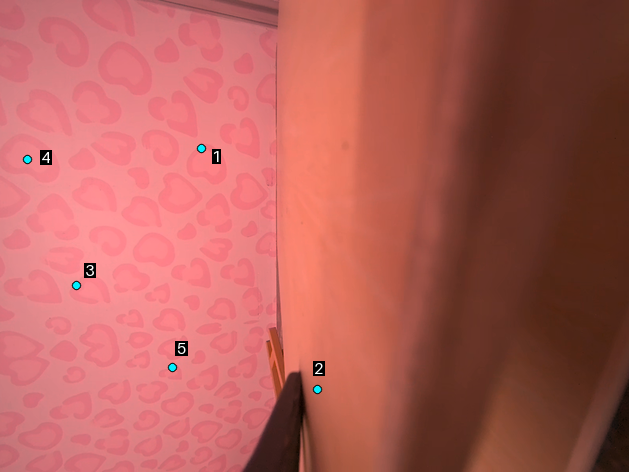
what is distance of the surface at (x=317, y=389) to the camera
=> The surface at (x=317, y=389) has a depth from the camera of 7.3 centimetres.
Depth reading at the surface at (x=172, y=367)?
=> The surface at (x=172, y=367) is at a depth of 64.2 centimetres.
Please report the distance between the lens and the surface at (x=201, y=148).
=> Measured from the camera, the surface at (x=201, y=148) is 51.5 centimetres away.
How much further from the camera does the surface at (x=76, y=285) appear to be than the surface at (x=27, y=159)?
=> From the camera, the surface at (x=76, y=285) is more distant than the surface at (x=27, y=159) by 8.2 centimetres.
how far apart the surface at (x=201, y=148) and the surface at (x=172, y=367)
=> The segment joining the surface at (x=201, y=148) and the surface at (x=172, y=367) has a length of 48.1 centimetres.
